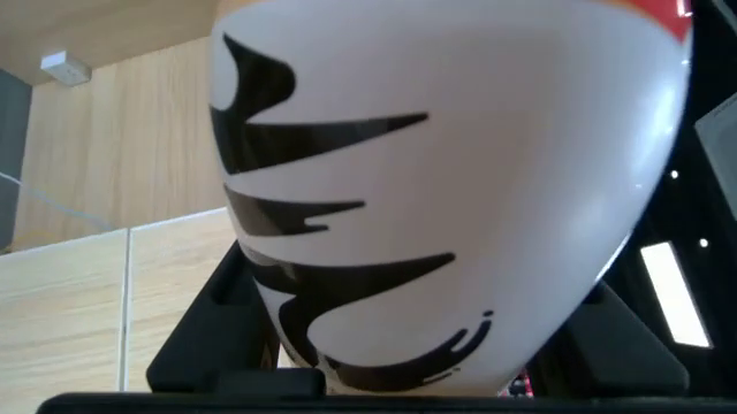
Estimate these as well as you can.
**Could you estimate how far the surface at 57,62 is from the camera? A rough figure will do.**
approx. 43 in

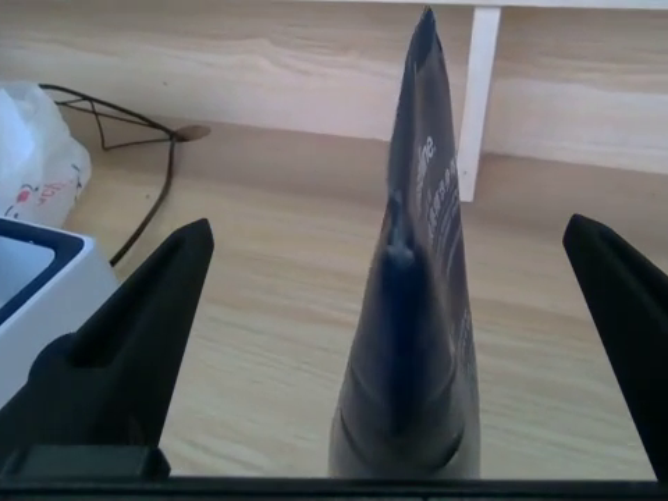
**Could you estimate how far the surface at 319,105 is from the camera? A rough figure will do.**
approx. 21 in

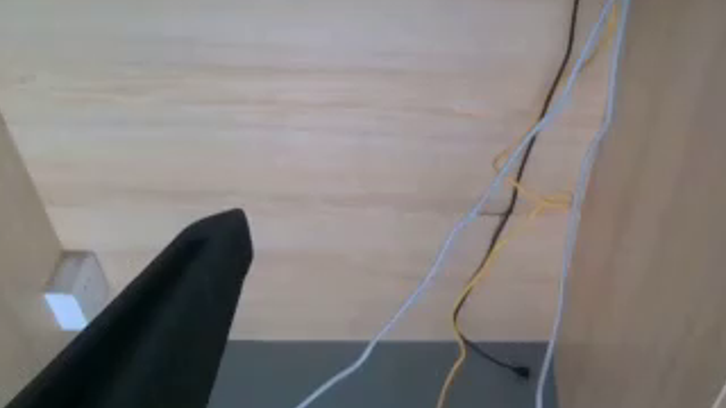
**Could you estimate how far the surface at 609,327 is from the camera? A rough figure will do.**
approx. 35 in

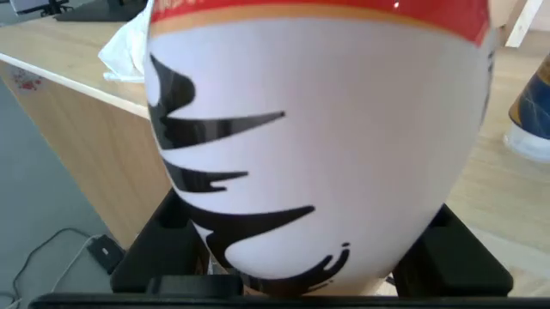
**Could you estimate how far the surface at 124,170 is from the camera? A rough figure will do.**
approx. 46 in

